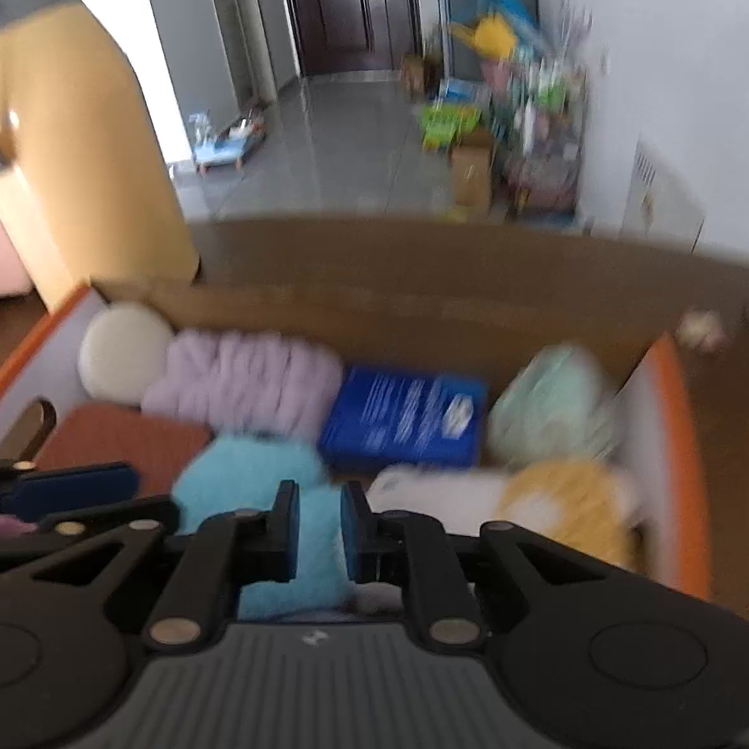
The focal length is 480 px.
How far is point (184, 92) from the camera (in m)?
2.255
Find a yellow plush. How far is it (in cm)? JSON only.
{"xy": [564, 504], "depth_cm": 13.9}
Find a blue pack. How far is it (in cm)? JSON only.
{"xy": [405, 414], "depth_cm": 21.7}
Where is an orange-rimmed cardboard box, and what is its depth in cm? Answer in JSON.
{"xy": [680, 430], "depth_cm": 14.1}
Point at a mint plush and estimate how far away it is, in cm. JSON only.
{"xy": [549, 407], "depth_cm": 17.4}
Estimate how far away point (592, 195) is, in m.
1.363
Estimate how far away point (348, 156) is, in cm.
239.6
